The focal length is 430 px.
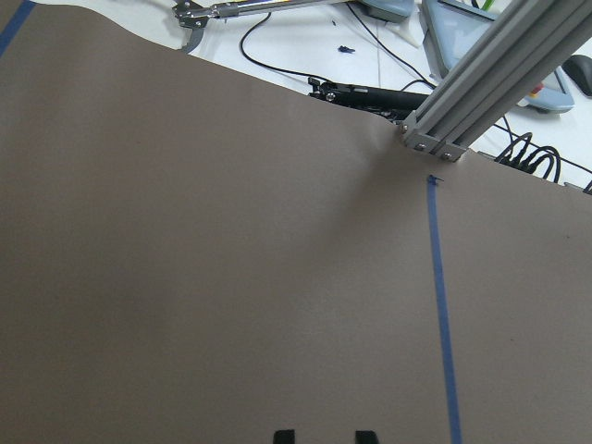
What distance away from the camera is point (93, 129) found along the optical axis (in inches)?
13.11

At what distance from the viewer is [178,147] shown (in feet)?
1.159

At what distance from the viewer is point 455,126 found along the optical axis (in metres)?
0.431

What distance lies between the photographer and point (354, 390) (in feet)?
1.008

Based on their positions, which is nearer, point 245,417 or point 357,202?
point 245,417

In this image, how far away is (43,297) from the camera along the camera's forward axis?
0.266 meters

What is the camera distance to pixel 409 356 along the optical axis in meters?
0.338

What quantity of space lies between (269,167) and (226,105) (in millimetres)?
73

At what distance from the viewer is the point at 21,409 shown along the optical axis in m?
0.236

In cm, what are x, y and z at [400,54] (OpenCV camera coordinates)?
(18.5, -30.4, 76.8)

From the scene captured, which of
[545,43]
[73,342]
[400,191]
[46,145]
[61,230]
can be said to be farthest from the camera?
[400,191]

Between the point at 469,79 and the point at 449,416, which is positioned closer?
the point at 449,416

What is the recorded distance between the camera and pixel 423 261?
0.393 m

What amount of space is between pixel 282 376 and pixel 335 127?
25.0 cm

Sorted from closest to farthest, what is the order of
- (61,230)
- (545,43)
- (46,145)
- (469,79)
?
(61,230) < (46,145) < (545,43) < (469,79)

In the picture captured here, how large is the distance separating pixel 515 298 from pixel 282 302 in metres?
0.241

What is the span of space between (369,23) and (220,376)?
0.704 m

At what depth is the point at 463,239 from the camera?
426 mm

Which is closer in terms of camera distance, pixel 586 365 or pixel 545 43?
pixel 545 43

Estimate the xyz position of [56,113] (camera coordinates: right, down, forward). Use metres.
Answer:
(-0.183, -0.085, 0.327)

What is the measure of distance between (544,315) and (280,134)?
30.9 cm

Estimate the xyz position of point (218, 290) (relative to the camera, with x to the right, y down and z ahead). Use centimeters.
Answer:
(-5.5, 4.7, 30.7)

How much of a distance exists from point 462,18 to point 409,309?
2.369 ft
